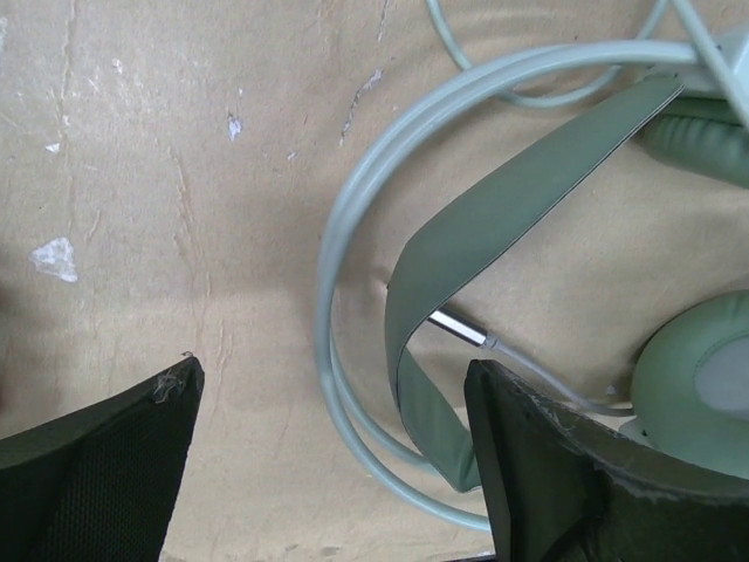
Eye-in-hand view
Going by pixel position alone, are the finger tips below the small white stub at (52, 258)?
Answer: Yes.
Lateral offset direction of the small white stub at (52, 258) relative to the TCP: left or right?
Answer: Left.
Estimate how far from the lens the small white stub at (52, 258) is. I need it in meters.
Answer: 0.191 m.
